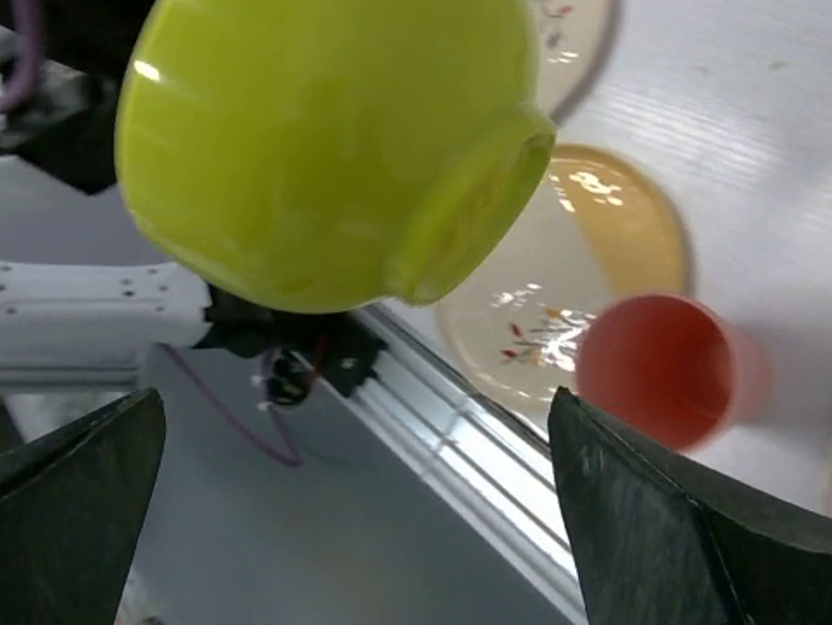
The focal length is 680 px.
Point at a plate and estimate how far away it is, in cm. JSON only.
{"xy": [596, 237], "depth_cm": 50.3}
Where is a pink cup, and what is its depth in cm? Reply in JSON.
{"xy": [661, 361], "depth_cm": 41.8}
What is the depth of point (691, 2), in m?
0.472
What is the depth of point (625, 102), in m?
0.499
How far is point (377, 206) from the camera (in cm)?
13.6
